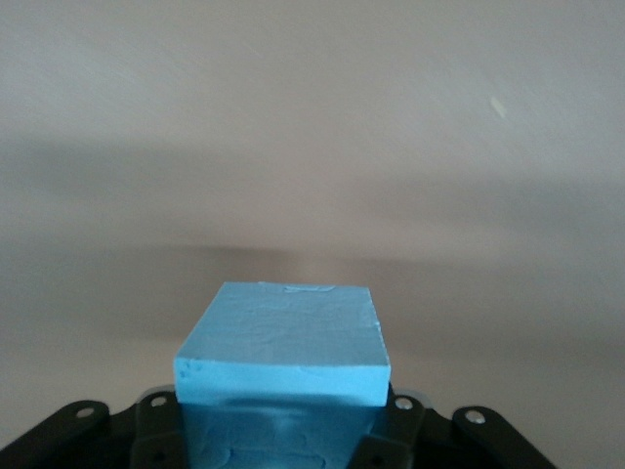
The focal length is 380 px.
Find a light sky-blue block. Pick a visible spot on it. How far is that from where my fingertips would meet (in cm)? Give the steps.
Where the fingertips would meet: at (291, 381), depth: about 16.4 cm
Light sky-blue block: at (283, 342), depth: about 12.0 cm
Ahead = object depth - fingertip depth = 12.0 - 16.4 = -4.4 cm
Right of the fingertips: about 0.0 cm
Down from the fingertips: about -2.9 cm
Straight-line distance = sqrt(ahead^2 + right^2 + down^2) = sqrt((-4.4)^2 + 0.0^2 + (-2.9)^2) = 5.3 cm
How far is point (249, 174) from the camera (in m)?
0.225
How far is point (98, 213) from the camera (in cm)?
22.9
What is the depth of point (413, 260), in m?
0.237
